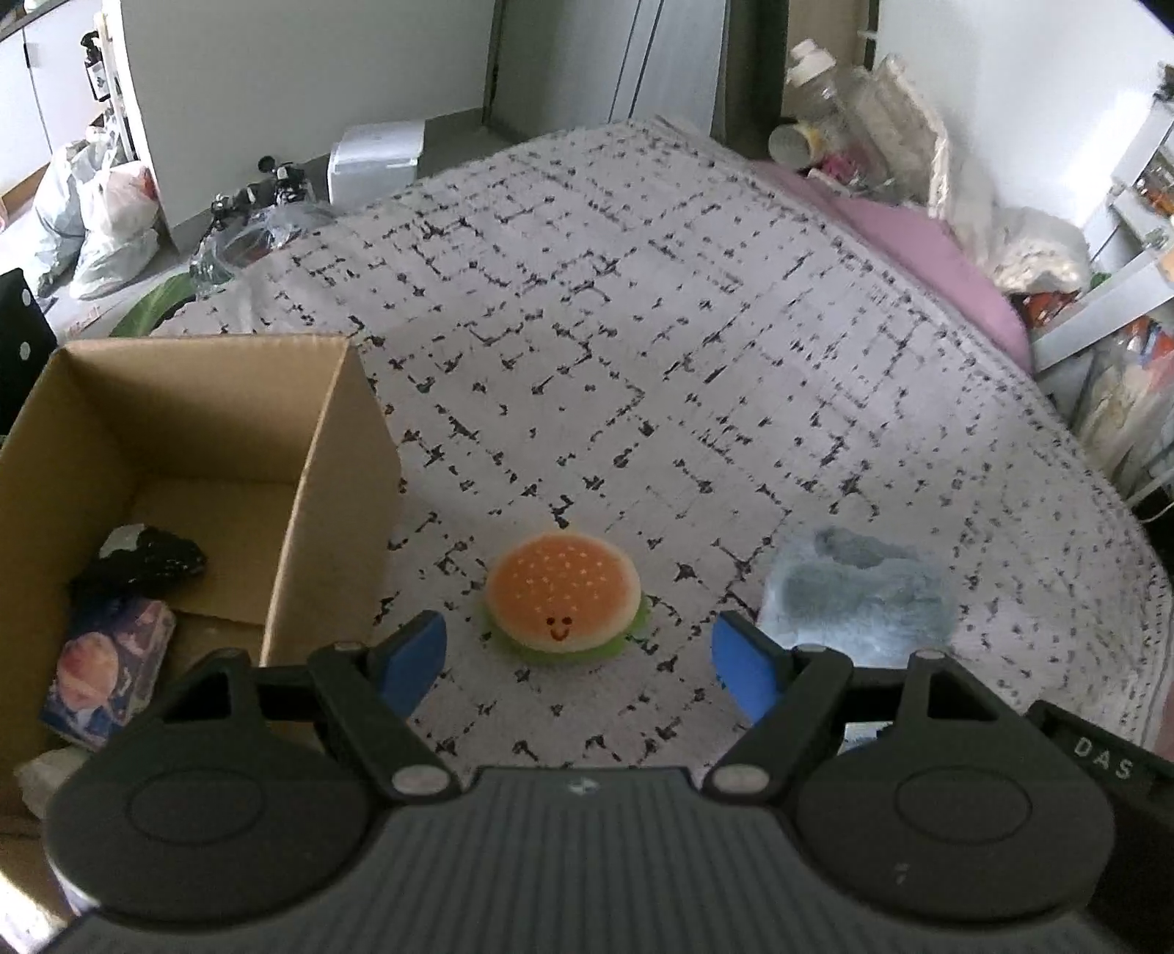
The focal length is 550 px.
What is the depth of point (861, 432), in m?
0.296
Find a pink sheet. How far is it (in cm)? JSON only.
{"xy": [947, 265], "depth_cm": 42.7}
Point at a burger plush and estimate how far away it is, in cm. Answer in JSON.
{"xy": [563, 600], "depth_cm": 19.6}
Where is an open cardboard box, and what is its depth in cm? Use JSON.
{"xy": [323, 470], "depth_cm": 14.2}
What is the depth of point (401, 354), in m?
0.275
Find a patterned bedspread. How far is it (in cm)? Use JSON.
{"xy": [661, 331], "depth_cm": 31.0}
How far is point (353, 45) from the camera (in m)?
0.834
